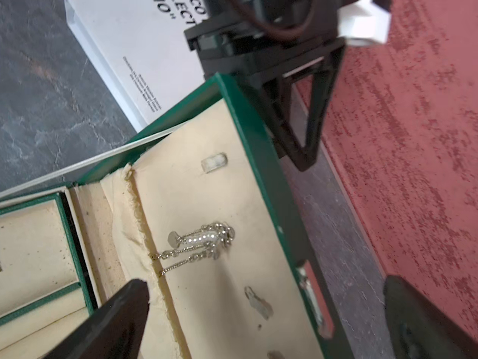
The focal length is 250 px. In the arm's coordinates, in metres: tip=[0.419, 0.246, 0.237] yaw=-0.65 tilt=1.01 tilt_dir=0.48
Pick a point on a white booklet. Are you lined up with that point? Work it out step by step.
White booklet: at (127, 24)
Going straight down, the gripper lands at: (168, 278)
Gap right in the image ~ -0.071 m
Gap up in the image ~ 0.236 m
Image right, in the arm's axes = (cos(yaw), sin(yaw)) = (cos(-0.65), sin(-0.65)) = (0.796, -0.605)
Image up, in the arm's axes = (-sin(yaw), cos(yaw)) = (0.605, 0.796)
Move = gap right * image right + gap up * image up = -0.071 * (0.796, -0.605) + 0.236 * (0.605, 0.796) = (0.086, 0.231) m
Goal = tip + move = (0.419, 0.246) + (0.086, 0.231) = (0.505, 0.477) m
Length of the move = sqrt(0.086**2 + 0.231**2) = 0.246 m
Lined up (within 0.02 m)? 0.246 >= 0.02, so no
